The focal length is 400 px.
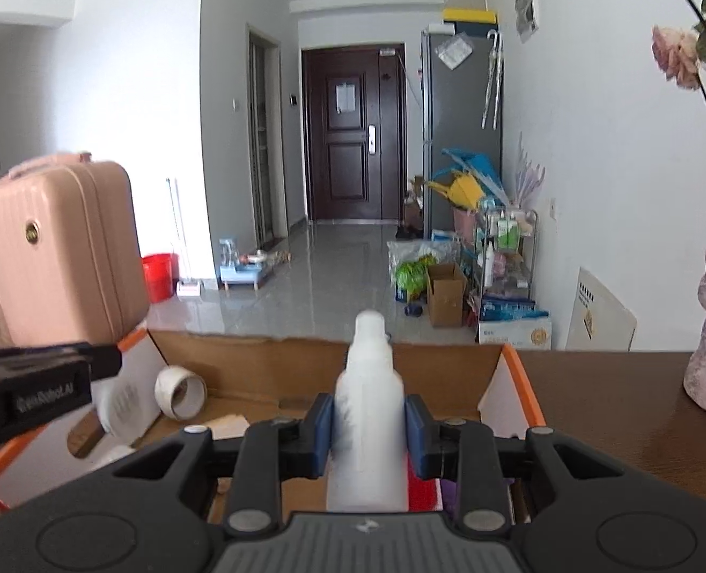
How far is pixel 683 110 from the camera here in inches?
22.10

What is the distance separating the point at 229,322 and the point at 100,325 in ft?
6.620

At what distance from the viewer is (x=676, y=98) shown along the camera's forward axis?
0.579 m

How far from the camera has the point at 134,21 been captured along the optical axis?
7.039ft

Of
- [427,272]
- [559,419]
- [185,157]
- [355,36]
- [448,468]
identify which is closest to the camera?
[448,468]

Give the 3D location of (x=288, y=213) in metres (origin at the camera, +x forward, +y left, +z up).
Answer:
(4.226, 0.696, 0.792)

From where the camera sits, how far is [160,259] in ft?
8.841

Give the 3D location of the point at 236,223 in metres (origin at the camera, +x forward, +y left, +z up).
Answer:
(3.100, 0.937, 0.509)

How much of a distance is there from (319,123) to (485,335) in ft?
12.140

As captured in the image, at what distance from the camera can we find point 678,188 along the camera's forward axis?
627 millimetres

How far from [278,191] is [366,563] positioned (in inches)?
158.41

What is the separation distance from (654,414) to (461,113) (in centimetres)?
267.5

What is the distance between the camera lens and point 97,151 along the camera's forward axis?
2547 mm

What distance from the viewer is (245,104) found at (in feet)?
10.068

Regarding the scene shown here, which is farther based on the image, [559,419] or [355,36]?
[355,36]

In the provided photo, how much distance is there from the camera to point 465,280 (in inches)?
80.17

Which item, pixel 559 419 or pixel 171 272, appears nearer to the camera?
pixel 559 419

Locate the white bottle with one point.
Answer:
(370, 405)
